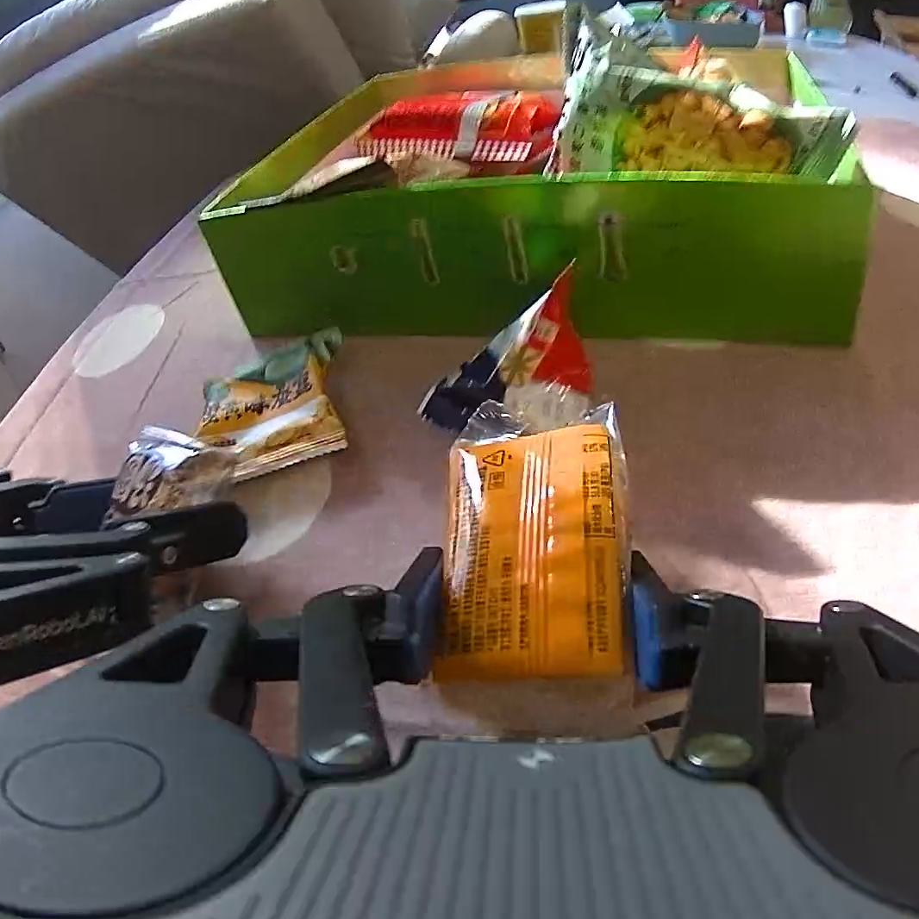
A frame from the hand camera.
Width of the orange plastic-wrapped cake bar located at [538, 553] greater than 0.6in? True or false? True.
